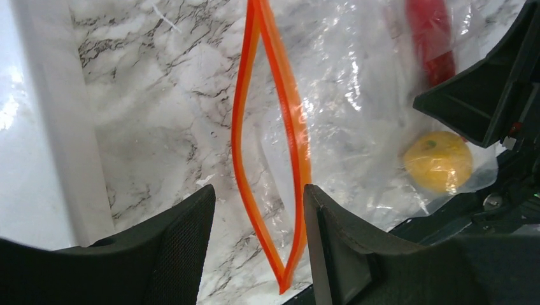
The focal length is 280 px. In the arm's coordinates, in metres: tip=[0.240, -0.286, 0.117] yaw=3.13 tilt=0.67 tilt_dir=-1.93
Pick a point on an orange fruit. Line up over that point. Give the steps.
Orange fruit: pixel (437, 158)
Where the gripper would land: (233, 149)
Gap right in the picture ≈ 0.190 m
Gap up in the picture ≈ -0.012 m
Picture right, in the arm's axes = (cos(yaw), sin(yaw)) = (cos(3.13), sin(3.13)) = (-1.000, 0.012)
Picture up, in the arm's axes = (-sin(yaw), cos(yaw)) = (-0.012, -1.000)
Move = gap right * picture right + gap up * picture up = 0.190 * (-1.000, 0.012) + (-0.012) * (-0.012, -1.000) = (-0.190, 0.014) m
New position = tip + move = (0.240, -0.286) + (-0.190, 0.014) = (0.050, -0.272) m
Length of the move = sqrt((-0.190)^2 + 0.014^2) = 0.191 m
Lined up before moving (within 0.02 m)? 0.191 >= 0.02, so no
